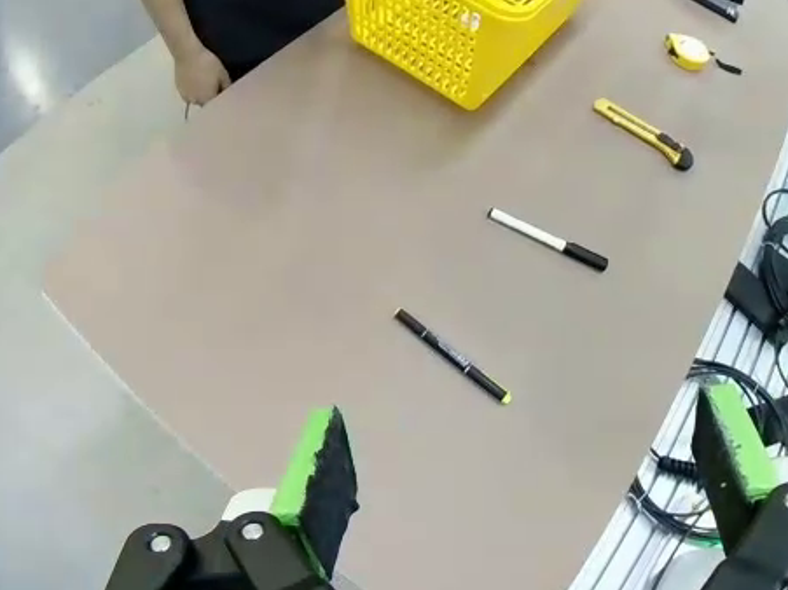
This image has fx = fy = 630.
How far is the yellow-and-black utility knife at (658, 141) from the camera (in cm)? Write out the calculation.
Real size ≈ 14.4 cm
Edge pixels: (599, 99), (691, 165)
Size in pixels = √((691 - 599)² + (165 - 99)²) = 113 px
Distance = focal length × real size / size in pixels = 630 × 14.4 / 113 = 80.3 cm
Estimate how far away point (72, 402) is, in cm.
120.8
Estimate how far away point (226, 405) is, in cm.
50.5
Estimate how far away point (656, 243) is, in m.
0.695
